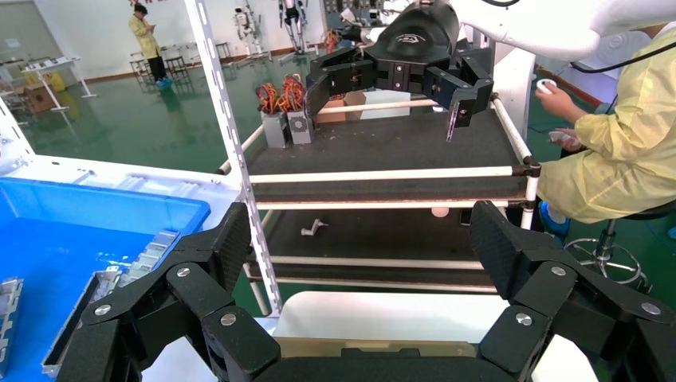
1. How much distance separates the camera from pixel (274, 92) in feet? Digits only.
5.0
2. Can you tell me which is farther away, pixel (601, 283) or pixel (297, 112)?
pixel (297, 112)
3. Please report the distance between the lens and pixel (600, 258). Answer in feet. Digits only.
5.3
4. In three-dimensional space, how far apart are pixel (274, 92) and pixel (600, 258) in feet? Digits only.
5.6
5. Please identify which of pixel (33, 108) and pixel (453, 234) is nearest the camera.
pixel (453, 234)
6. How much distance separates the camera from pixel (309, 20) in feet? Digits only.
17.5
